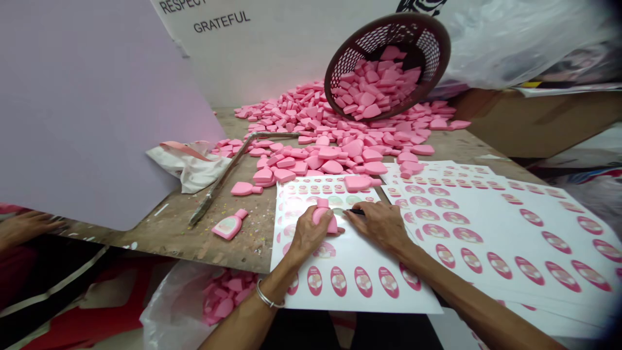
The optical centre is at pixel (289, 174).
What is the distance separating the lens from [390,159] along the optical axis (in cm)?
53.4

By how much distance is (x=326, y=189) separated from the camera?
0.42 metres

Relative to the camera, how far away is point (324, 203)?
1.085 feet

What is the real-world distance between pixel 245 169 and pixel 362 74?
2.319 feet

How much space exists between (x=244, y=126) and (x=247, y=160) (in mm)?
420

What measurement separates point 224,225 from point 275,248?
0.14 metres

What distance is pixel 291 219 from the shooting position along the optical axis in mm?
355

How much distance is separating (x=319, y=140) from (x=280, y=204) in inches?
15.39

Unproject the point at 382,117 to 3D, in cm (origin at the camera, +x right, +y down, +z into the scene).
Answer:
(36.1, -29.1, 58.5)

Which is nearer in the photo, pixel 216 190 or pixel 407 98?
pixel 216 190

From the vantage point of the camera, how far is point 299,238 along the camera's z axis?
0.26m

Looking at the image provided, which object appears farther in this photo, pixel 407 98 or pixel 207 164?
pixel 407 98

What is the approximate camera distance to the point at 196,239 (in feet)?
1.20

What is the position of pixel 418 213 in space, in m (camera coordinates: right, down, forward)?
(0.306, 0.123, 0.356)

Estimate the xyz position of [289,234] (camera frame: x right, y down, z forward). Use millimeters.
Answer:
(1, 175, 331)

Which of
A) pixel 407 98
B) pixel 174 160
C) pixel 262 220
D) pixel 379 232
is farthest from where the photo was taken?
pixel 407 98

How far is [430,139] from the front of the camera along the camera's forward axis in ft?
1.97

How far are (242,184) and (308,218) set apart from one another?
26.2cm

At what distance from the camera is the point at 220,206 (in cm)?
43.9

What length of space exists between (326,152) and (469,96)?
2.319ft

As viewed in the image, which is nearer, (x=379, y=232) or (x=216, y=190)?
(x=379, y=232)

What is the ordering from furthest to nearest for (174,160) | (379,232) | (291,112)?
(291,112)
(174,160)
(379,232)

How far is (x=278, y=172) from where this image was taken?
0.45m
